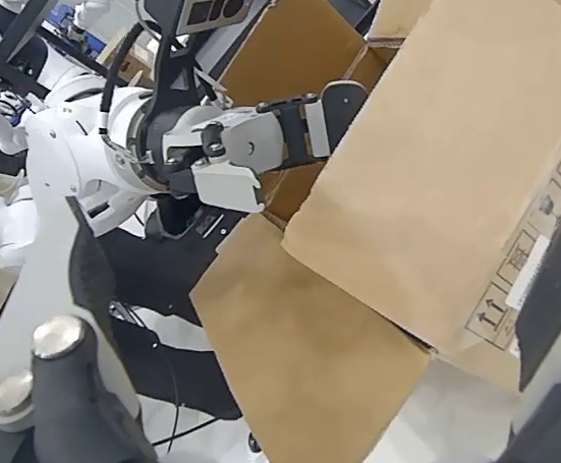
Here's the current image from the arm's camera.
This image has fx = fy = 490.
For this image, determine the depth of point (351,165). Use cm. Digits only.

31.1

What's the camera's distance to point (242,136) in cm? Digits only.

31.9

How far away does point (178,29) sit from the point where this was shot in cm? Digits only.

29.6

